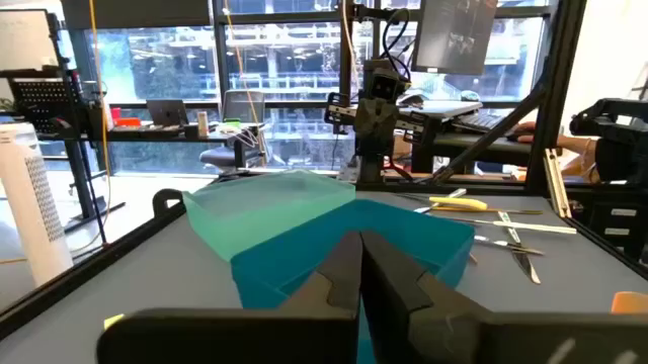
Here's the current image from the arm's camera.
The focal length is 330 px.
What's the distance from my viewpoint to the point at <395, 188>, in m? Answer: approx. 0.742 meters
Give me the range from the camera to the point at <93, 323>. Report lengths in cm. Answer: approx. 33.6 centimeters
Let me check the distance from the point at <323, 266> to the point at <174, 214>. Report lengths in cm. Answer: approx. 60.1 centimeters
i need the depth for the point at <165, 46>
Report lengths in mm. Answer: approx. 3363 millimeters
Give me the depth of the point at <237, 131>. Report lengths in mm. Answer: approx. 2180 millimeters
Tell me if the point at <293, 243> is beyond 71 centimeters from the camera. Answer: no
